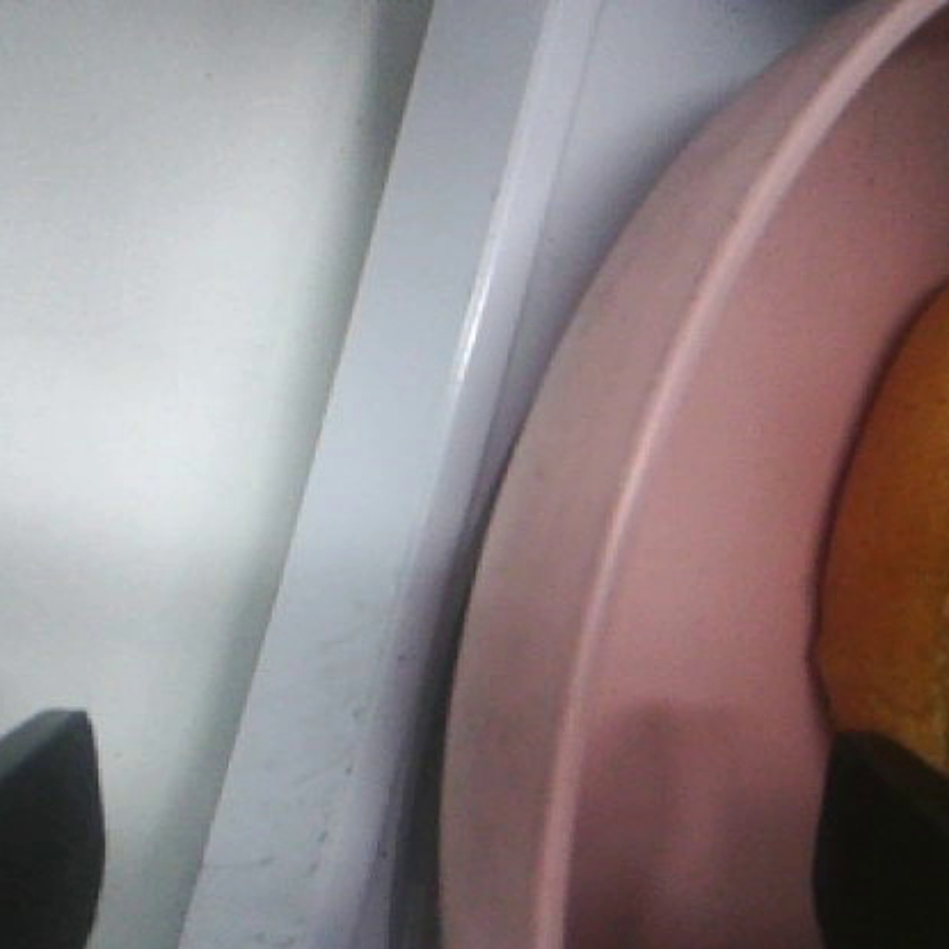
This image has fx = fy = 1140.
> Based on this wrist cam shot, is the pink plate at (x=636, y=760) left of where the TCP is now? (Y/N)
N
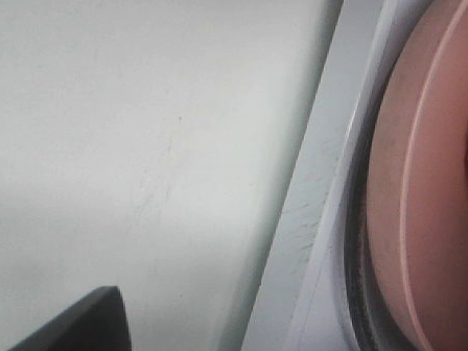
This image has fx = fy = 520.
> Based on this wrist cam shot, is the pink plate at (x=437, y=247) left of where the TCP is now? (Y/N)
N
